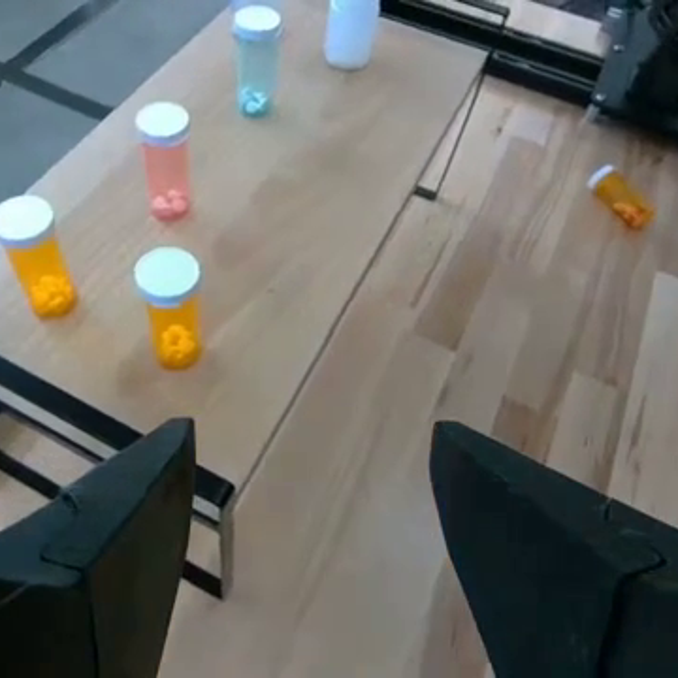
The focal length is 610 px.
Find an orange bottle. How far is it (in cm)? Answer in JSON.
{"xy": [618, 194], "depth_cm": 56.8}
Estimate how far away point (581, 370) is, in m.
0.48
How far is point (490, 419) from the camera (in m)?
0.46
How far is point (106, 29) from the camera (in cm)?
214.1
